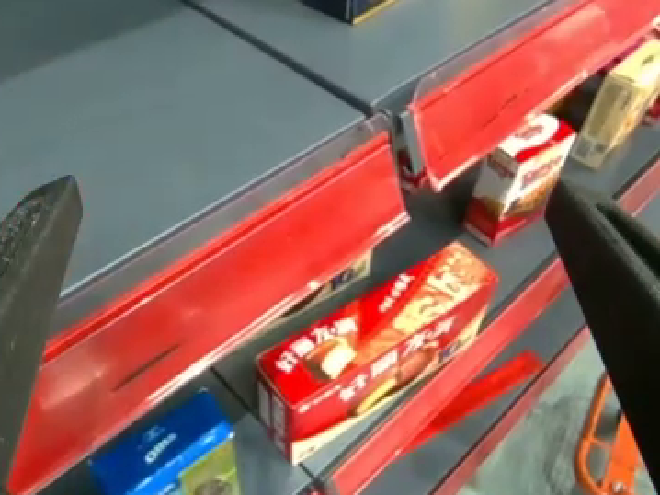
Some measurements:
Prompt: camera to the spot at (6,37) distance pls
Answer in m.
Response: 0.261

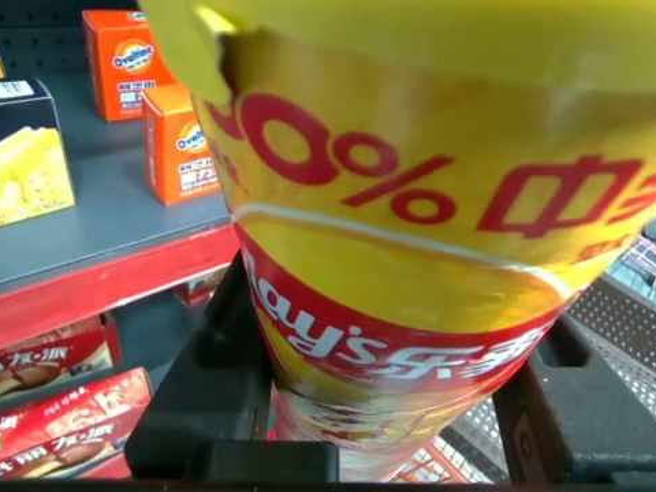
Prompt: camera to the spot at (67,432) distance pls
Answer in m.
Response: 0.538

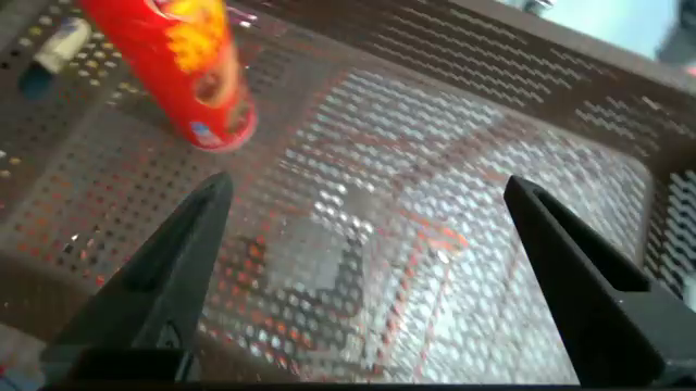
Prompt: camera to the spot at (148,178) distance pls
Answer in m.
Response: 0.305

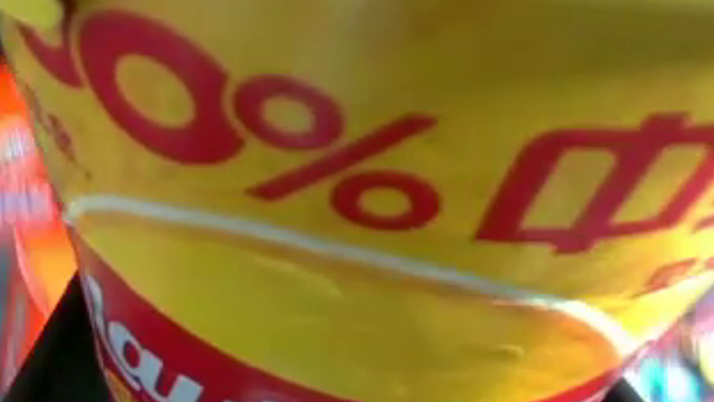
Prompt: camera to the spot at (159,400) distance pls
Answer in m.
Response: 0.068

